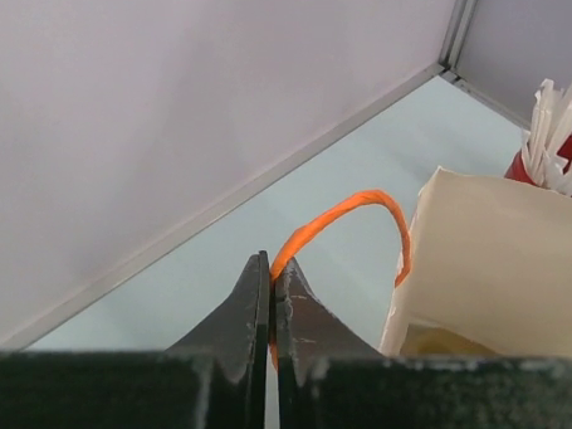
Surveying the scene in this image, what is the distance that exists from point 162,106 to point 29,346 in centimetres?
34.0

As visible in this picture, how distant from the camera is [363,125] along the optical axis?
0.81 m

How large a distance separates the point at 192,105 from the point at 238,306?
496mm

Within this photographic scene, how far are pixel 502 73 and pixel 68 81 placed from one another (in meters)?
0.73

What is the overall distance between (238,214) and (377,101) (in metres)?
0.33

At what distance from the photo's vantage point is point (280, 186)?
0.74m

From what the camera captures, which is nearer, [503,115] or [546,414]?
[546,414]

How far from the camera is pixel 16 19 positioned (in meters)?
0.38

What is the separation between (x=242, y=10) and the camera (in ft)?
1.73

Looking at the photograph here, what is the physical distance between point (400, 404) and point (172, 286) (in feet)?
2.09

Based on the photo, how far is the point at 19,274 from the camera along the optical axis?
55.4 centimetres

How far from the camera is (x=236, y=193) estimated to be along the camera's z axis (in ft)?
2.41

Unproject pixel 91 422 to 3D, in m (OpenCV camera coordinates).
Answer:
(-0.013, 0.013, 0.032)

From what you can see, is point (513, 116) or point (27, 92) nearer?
point (27, 92)

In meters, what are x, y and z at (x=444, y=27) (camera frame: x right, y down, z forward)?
(0.278, -0.329, 0.858)

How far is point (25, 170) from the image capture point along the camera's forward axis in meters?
0.47

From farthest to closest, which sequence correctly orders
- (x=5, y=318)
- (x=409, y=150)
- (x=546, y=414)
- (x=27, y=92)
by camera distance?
(x=409, y=150) → (x=5, y=318) → (x=27, y=92) → (x=546, y=414)

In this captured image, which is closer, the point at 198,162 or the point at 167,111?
the point at 167,111

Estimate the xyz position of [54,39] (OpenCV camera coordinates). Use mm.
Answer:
(-197, -149, 410)

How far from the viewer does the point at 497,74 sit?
871 millimetres

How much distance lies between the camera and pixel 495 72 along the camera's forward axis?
0.87 meters

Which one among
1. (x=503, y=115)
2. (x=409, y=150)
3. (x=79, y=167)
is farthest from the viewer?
(x=503, y=115)

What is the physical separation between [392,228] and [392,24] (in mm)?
312
